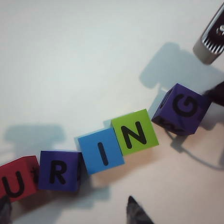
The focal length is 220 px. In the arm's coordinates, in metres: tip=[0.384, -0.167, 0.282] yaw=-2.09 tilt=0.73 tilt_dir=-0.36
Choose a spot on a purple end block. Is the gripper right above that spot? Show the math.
Purple end block: pixel (181, 108)
Going straight down, the gripper lands at: (104, 176)
Error right in the image ≈ 0.104 m
Error up in the image ≈ 0.090 m
Image right, in the arm's axes = (cos(yaw), sin(yaw)) = (cos(-2.09), sin(-2.09)) = (-0.496, -0.868)
Image up, in the arm's axes = (-sin(yaw), cos(yaw)) = (0.868, -0.496)
Move = error right × image right + error up × image up = 0.104 × (-0.496, -0.868) + 0.090 × (0.868, -0.496) = (0.027, -0.135) m
Goal = tip + move = (0.384, -0.167) + (0.027, -0.135) = (0.411, -0.302) m
Distance to move = √(0.027² + (-0.135)²) = 0.138 m
Lined up (within 0.02 m)? 0.138 ≥ 0.02, so no
